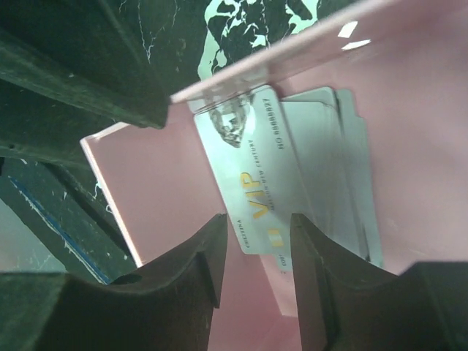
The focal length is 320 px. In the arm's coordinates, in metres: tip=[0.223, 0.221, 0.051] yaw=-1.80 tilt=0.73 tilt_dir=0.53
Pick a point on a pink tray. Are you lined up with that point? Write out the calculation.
Pink tray: at (456, 78)
Going straight down, the gripper lands at: (277, 192)
Error right in the image ~ 0.075 m
Error up in the image ~ 0.063 m
Image right, in the arm's axes = (cos(yaw), sin(yaw)) = (cos(-1.80), sin(-1.80)) = (-0.227, -0.974)
Image up, in the arm's axes = (-sin(yaw), cos(yaw)) = (0.974, -0.227)
Move = error right * image right + error up * image up = 0.075 * (-0.227, -0.974) + 0.063 * (0.974, -0.227) = (0.044, -0.087) m
New position = tip + move = (0.223, 0.221) + (0.044, -0.087) = (0.267, 0.134) m
Length of the move = sqrt(0.044**2 + (-0.087)**2) = 0.097 m
Lined up (within 0.02 m)? 0.097 >= 0.02, so no
